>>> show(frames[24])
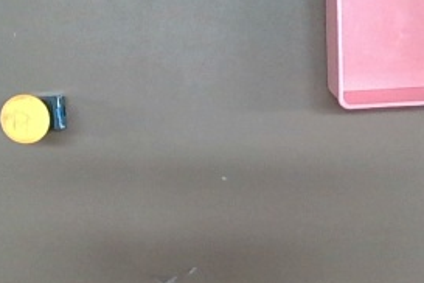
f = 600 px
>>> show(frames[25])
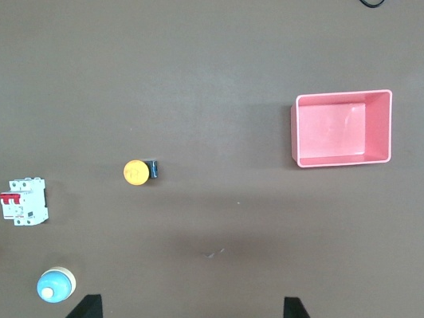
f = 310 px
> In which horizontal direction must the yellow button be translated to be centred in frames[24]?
right
